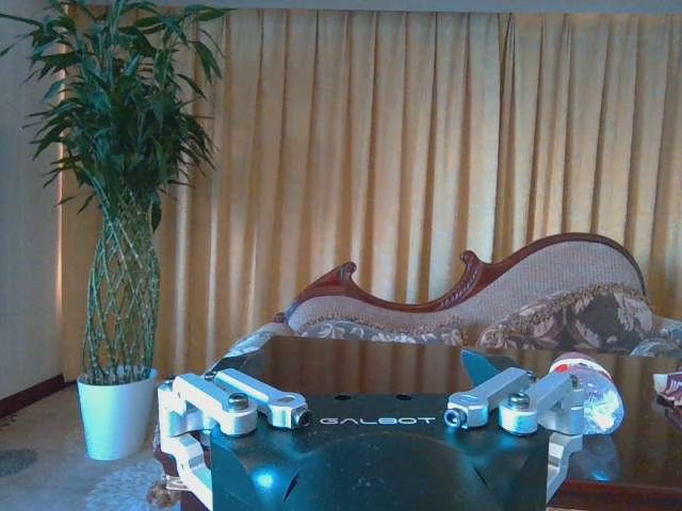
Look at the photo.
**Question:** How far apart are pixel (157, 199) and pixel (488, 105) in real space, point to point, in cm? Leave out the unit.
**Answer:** 187.4

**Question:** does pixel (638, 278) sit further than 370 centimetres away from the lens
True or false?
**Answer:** false

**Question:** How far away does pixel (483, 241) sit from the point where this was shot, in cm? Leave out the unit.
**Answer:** 242.5

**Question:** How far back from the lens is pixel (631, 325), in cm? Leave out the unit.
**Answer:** 162.8

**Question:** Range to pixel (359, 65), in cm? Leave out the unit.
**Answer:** 246.5

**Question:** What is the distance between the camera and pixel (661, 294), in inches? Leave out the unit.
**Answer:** 96.5

